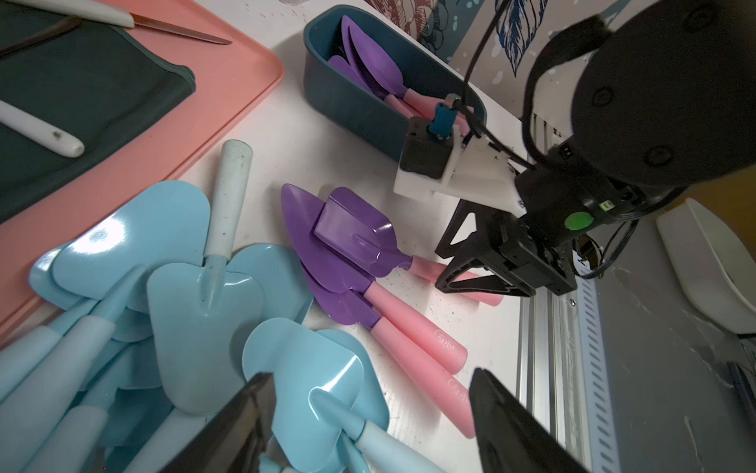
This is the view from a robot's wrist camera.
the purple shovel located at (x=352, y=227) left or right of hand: Left.
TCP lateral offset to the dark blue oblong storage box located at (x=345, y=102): Left: 3 cm.
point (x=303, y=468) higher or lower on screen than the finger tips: Lower.
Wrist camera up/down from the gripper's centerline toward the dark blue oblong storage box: Up.
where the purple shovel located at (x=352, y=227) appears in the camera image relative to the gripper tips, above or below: Above.
